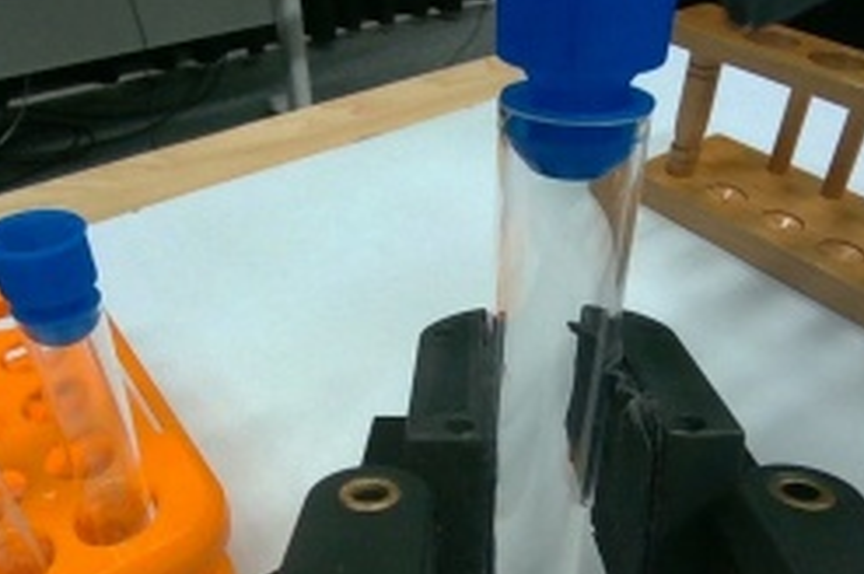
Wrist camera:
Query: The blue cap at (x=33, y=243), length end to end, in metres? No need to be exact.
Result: 0.02 metres.
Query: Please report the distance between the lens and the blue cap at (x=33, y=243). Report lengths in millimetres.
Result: 122 millimetres.
